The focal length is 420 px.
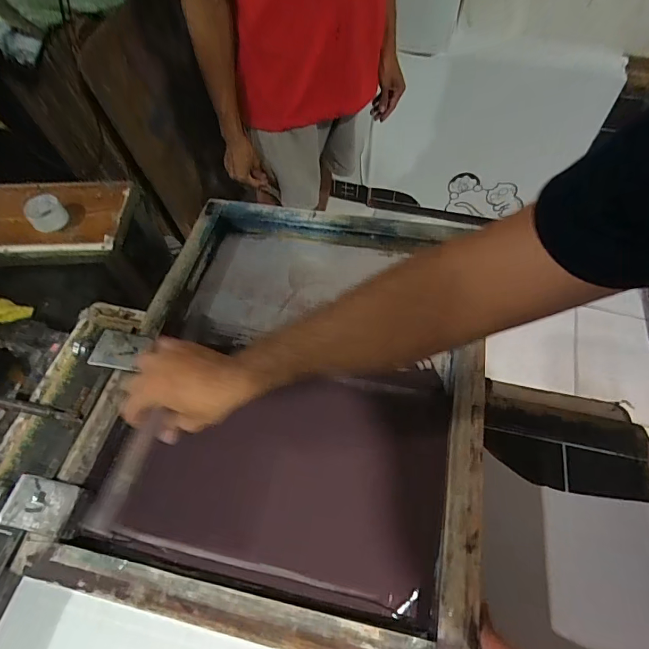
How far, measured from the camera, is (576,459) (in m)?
0.518

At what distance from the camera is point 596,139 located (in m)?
1.376

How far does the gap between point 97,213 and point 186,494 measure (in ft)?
2.602

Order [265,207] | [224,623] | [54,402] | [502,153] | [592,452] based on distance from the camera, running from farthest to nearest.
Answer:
1. [502,153]
2. [265,207]
3. [54,402]
4. [592,452]
5. [224,623]

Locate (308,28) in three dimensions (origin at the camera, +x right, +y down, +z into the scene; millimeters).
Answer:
(-38, -688, 969)

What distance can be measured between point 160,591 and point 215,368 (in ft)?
0.747

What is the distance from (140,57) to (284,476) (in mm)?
1261

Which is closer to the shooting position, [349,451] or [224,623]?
[224,623]

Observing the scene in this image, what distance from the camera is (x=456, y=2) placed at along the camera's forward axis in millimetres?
1220

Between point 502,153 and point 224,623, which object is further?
point 502,153

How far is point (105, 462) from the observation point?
496 millimetres

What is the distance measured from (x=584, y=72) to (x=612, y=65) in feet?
0.251

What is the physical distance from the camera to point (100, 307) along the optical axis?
2.159 feet

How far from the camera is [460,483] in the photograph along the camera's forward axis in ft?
1.485

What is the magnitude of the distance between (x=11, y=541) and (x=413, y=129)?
4.777 feet

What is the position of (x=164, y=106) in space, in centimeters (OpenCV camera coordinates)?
(-50.1, -68.5, 130.5)

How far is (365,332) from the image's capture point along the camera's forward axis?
349mm

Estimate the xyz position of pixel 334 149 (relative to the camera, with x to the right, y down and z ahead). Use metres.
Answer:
(0.027, -0.458, 1.090)

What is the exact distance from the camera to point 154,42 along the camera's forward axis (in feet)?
4.193

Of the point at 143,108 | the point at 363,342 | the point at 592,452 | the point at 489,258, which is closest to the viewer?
the point at 489,258

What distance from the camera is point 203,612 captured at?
0.403 m

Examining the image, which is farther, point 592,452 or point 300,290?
point 300,290

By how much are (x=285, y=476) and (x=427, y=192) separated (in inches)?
55.07
